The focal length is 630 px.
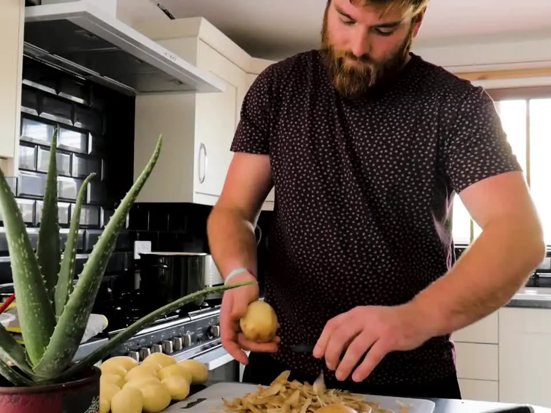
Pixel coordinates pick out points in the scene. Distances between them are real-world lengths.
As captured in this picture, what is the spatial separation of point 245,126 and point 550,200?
9.09 feet

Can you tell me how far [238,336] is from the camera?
3.50 feet

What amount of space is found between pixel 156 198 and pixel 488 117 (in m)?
1.87

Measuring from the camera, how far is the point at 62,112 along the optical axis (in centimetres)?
234

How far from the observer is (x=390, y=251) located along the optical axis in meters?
1.20

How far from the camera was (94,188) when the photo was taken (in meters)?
2.56

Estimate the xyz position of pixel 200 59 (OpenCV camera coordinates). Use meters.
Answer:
(-0.33, -0.64, 2.74)

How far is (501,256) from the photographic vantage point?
3.21 feet

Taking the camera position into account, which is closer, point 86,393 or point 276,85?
point 86,393

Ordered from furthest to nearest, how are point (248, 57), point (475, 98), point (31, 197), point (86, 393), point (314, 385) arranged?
1. point (248, 57)
2. point (31, 197)
3. point (475, 98)
4. point (314, 385)
5. point (86, 393)

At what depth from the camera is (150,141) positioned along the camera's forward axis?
276cm

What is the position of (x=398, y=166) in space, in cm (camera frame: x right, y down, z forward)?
(24, -8, 121)

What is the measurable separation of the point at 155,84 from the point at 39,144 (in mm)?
555

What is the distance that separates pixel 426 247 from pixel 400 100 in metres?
0.30

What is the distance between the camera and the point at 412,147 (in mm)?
1201

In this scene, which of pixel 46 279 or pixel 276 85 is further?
pixel 276 85

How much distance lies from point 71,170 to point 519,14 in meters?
2.22

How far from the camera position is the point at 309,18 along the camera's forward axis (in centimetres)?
315

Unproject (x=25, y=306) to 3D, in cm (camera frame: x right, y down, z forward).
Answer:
(-18, 7, 45)

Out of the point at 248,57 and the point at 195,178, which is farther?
the point at 248,57

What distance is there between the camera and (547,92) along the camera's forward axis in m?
3.49

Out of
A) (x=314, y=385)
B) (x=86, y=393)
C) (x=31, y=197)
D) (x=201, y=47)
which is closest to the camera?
(x=86, y=393)

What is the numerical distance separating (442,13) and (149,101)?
1.47 meters
